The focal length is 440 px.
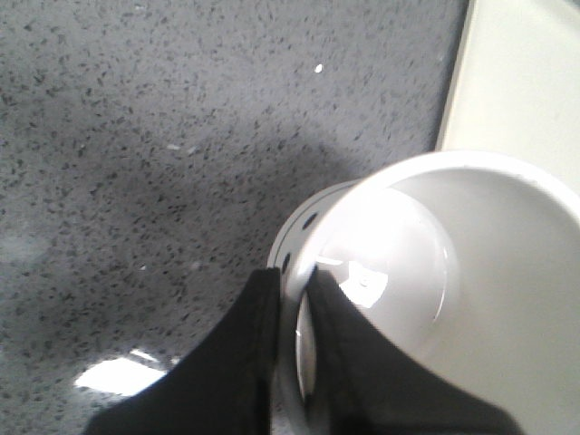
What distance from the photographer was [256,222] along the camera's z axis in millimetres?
209

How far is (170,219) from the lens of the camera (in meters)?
0.193

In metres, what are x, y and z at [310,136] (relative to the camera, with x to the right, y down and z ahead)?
(0.010, -0.031, 0.225)

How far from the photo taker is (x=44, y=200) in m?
0.173

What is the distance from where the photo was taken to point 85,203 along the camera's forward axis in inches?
7.06

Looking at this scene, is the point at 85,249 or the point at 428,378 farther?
the point at 85,249

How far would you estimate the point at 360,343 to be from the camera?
0.080m

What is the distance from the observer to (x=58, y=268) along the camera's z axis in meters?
0.174

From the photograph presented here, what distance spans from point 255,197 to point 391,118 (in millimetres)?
93

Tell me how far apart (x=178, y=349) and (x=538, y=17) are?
30.8 cm

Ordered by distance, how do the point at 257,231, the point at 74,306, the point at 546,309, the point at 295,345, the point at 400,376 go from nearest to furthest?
1. the point at 400,376
2. the point at 295,345
3. the point at 546,309
4. the point at 74,306
5. the point at 257,231

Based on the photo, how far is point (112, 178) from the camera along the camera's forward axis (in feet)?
0.605

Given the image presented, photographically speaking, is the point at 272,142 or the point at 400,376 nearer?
the point at 400,376

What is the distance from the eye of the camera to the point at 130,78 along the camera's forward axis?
0.625 ft

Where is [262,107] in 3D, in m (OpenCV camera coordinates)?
(-0.014, -0.044, 0.215)

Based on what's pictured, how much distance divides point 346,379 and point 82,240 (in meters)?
0.142

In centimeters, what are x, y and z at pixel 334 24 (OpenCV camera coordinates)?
(2.3, -9.2, 23.7)

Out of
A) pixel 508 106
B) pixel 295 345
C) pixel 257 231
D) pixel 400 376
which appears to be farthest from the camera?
pixel 508 106

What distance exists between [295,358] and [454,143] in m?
0.194

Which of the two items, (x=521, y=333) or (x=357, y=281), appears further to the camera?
(x=357, y=281)

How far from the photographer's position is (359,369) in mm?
71

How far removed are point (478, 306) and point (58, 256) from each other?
167mm

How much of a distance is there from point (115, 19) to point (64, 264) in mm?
104
